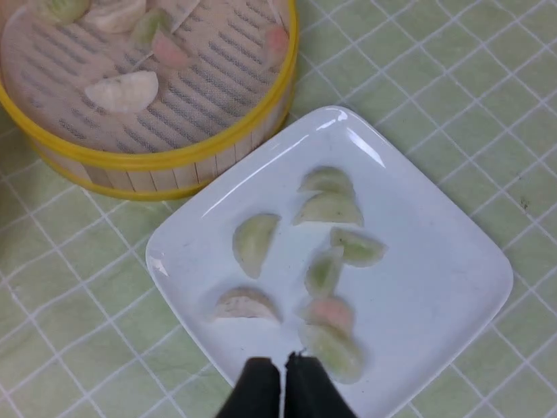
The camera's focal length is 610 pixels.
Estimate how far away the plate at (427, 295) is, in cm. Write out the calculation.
Actual size: about 23.4 cm
Edge pixels: (223, 174), (429, 380)
Size in the image = sqrt((429 - 223)^2 + (380 - 174)^2) = 291 px
Depth = focal length * actual size / size in the image = 610 * 23.4 / 291 = 49.1 cm
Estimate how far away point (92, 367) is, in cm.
47.2
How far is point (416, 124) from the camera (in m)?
0.556
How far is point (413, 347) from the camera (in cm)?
48.3
